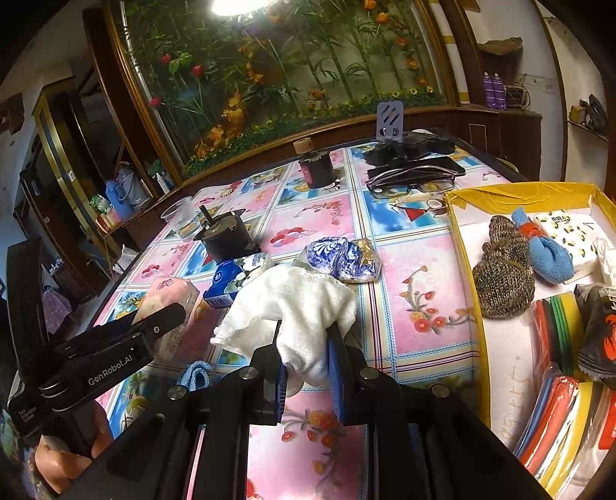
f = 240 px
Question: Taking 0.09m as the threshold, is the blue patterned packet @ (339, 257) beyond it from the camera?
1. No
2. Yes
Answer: 2.

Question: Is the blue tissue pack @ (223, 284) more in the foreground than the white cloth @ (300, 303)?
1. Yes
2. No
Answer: 2.

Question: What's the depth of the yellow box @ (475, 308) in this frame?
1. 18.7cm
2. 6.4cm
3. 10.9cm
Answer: 3.

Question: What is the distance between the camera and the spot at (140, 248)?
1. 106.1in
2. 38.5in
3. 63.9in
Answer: 3.

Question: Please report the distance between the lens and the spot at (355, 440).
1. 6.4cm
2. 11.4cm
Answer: 2.

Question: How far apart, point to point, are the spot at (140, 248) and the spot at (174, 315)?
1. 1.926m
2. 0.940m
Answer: 1.

